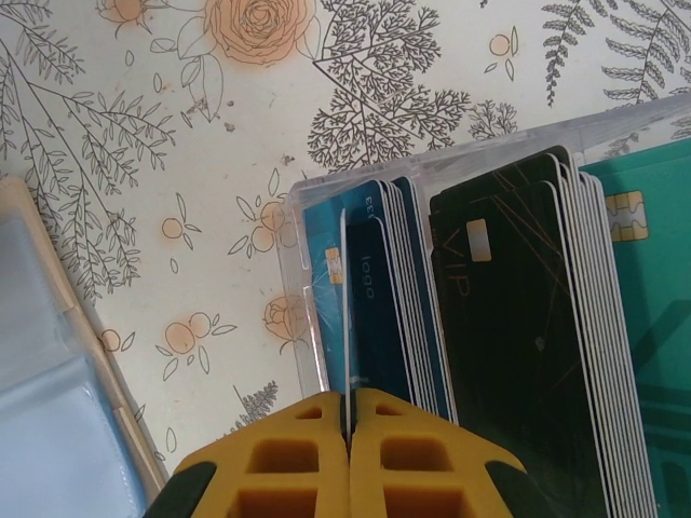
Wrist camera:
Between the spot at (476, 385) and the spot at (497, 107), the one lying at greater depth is the spot at (497, 107).
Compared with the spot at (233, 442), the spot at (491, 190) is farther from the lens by 1.4 inches.
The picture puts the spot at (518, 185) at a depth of 3.8 inches.
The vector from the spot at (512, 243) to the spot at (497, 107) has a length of 2.9 inches.
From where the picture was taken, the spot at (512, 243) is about 3.9 inches away.
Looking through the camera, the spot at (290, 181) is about 6.3 inches away.
